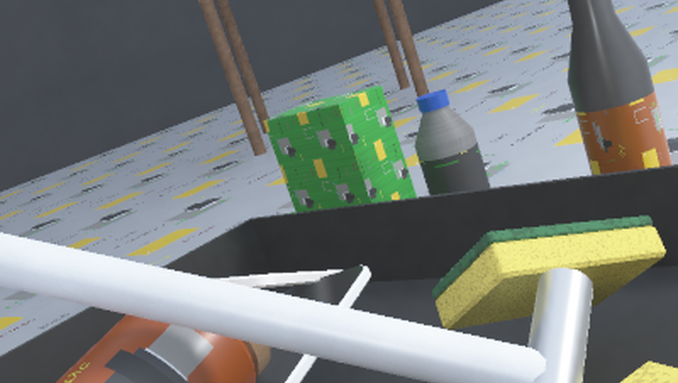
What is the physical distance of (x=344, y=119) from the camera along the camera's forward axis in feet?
2.326

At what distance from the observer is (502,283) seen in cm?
39.9

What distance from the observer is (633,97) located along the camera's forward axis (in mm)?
571

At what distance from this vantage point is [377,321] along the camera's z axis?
0.380m

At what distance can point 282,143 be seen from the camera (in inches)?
30.11

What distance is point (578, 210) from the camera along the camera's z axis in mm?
586

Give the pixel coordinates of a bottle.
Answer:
(607,73)

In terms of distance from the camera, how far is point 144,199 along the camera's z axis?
68.48 inches

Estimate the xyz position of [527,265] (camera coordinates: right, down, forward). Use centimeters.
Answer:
(9.2, 3.6, 39.7)

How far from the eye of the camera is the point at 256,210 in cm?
124.4

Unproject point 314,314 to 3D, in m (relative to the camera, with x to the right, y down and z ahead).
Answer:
(-0.011, 0.056, 0.383)
